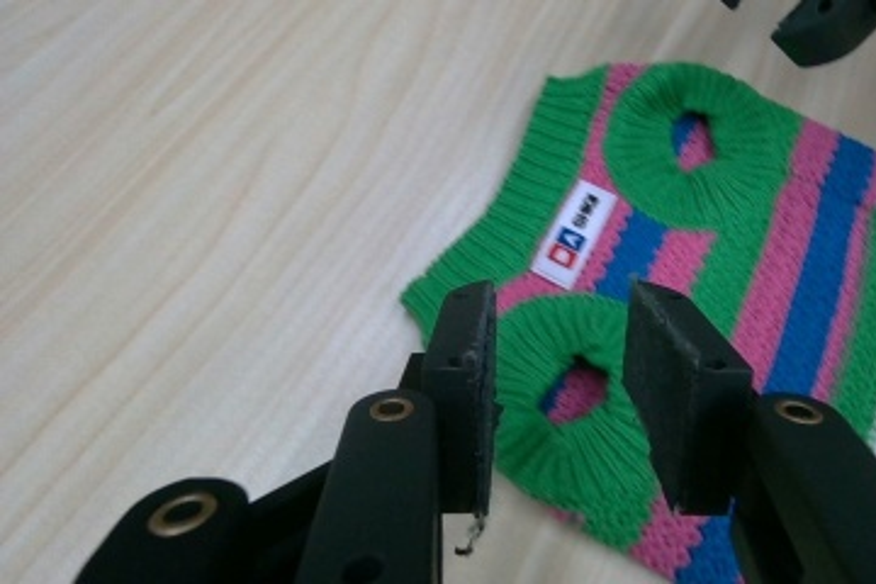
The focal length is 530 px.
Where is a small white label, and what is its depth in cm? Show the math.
Location: (560, 261)
Edge pixels: (552, 222), (595, 244)
Apparent size = √((595 - 552)² + (244 - 222)²) = 48 px
True size ≈ 1.6 cm
Distance from the camera = focal length · true size / apparent size = 530 · 1.6 / 48 = 17.7 cm
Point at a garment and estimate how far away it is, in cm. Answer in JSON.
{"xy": [682, 188], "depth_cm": 18.4}
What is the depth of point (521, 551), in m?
0.145
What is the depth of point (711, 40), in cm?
22.0
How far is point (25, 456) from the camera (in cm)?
15.0
